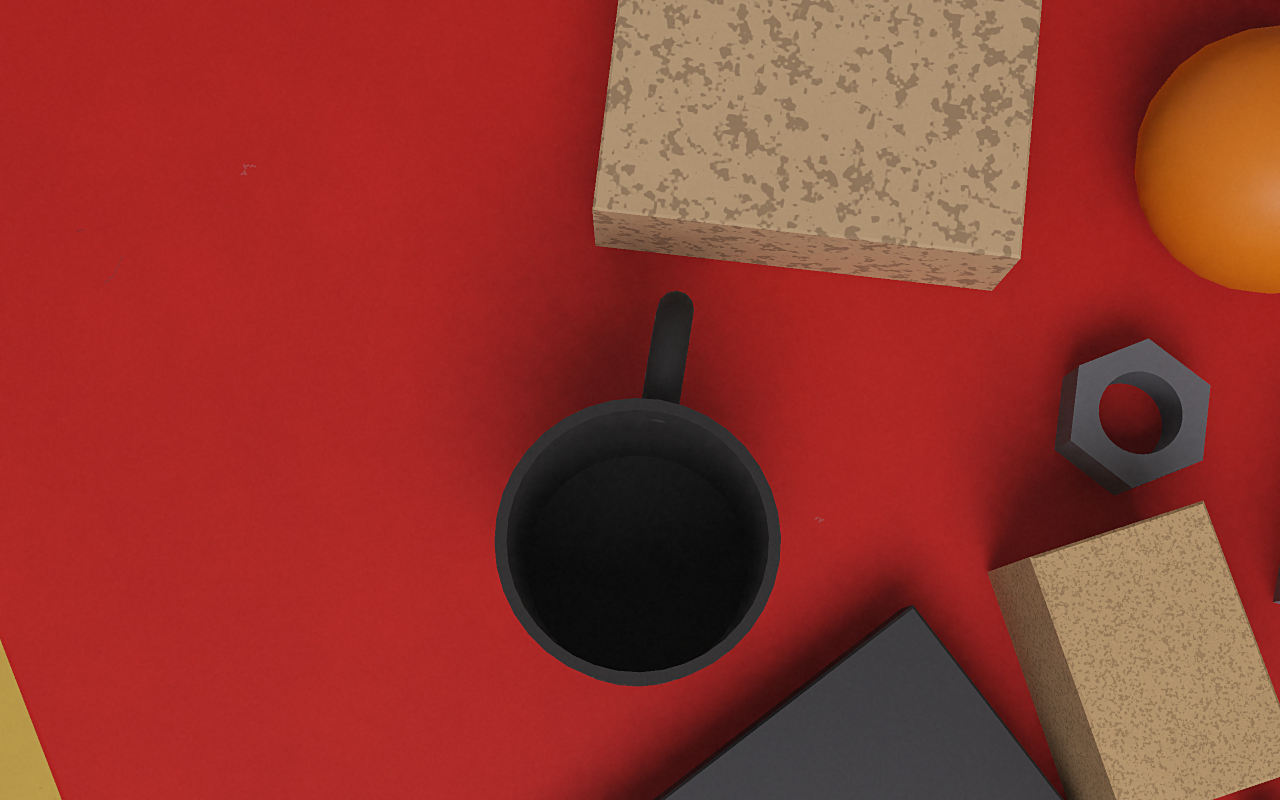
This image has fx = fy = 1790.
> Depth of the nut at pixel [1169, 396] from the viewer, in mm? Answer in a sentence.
Its depth is about 526 mm.
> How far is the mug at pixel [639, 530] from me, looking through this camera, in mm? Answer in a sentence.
I'd estimate 529 mm.
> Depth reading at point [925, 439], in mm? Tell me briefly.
About 538 mm.
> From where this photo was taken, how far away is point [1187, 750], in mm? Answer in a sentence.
It's roughly 465 mm from the lens.
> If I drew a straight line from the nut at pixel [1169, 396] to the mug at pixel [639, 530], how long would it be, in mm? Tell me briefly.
Estimated: 161 mm.
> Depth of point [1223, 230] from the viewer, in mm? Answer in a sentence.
The depth is 494 mm.
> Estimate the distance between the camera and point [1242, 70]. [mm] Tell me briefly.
Somewhere near 490 mm.
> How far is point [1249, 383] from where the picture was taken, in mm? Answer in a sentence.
I'd estimate 541 mm.
